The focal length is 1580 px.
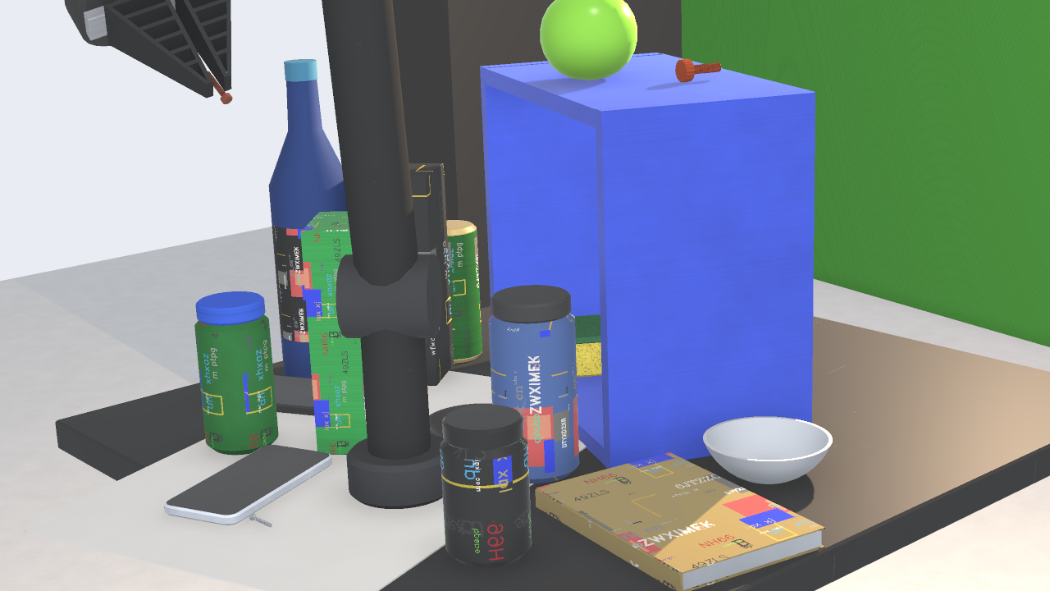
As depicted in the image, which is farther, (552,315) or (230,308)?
(230,308)

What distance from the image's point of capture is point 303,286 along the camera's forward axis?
1486mm

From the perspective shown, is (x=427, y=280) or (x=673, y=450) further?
(x=673, y=450)

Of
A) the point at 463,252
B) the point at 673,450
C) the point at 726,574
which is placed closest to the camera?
the point at 726,574

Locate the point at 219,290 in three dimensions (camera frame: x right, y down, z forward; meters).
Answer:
(-1.063, -0.019, 5.508)

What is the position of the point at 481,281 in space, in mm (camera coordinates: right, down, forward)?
(-89, -28, 3290)

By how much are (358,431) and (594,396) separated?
0.22 m

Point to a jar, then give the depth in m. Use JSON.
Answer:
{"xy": [486, 485], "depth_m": 1.077}

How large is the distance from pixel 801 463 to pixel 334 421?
0.39 metres

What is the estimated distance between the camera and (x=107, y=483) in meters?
3.78

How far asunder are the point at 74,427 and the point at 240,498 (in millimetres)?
277

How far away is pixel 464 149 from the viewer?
10.493ft

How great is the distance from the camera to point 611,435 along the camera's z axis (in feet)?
4.12

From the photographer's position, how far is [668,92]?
1276mm

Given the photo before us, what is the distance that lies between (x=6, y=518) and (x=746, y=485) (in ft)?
9.01

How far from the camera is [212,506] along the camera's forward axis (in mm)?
1200

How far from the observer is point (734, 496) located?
1.17 meters

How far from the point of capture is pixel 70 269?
588.4cm
